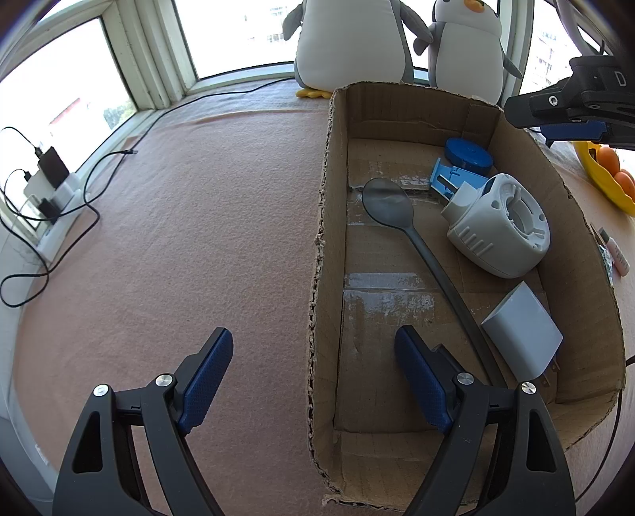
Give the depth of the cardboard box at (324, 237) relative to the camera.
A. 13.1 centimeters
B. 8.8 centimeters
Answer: B.
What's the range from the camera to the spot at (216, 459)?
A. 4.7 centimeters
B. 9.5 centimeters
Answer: B.
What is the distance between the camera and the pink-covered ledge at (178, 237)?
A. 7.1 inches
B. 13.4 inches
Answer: A.
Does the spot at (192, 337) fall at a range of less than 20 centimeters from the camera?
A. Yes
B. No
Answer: A.
